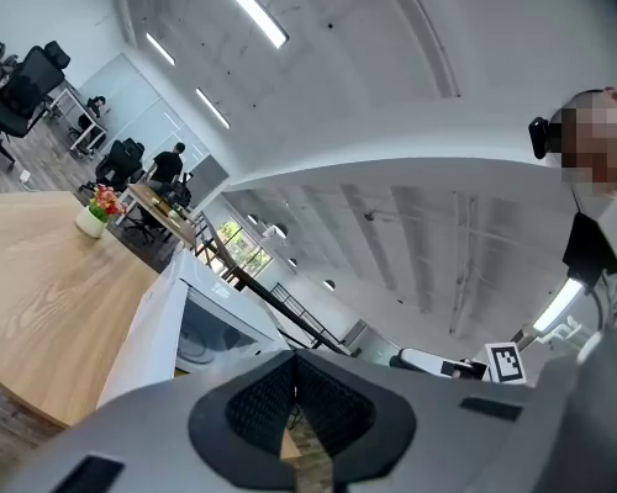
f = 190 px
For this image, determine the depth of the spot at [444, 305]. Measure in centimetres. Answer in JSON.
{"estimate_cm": 389.4}

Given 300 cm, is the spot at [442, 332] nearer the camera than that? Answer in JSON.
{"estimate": false}

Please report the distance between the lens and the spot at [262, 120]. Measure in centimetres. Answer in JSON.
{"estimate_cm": 368.2}

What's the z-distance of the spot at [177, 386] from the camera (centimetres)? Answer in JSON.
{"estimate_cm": 5.4}

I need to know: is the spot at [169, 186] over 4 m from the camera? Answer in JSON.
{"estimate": false}

